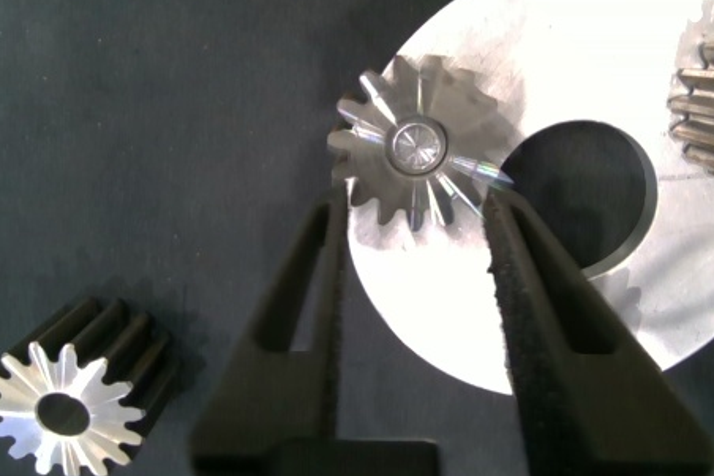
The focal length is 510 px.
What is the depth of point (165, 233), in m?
0.169
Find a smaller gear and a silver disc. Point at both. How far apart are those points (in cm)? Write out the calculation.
Smaller gear: pixel (76, 405), depth ~ 15.5 cm
Silver disc: pixel (574, 34), depth ~ 14.2 cm
Difference across the image ~ 18.2 cm
Depth difference = 15.5 - 14.2 = 1.3 cm
Straight-line distance = sqrt(difference across the image**2 + depth difference**2) = sqrt(18.2**2 + 1.3**2) = 18.2 cm
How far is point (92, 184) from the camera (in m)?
0.164
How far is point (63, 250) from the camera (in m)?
0.171
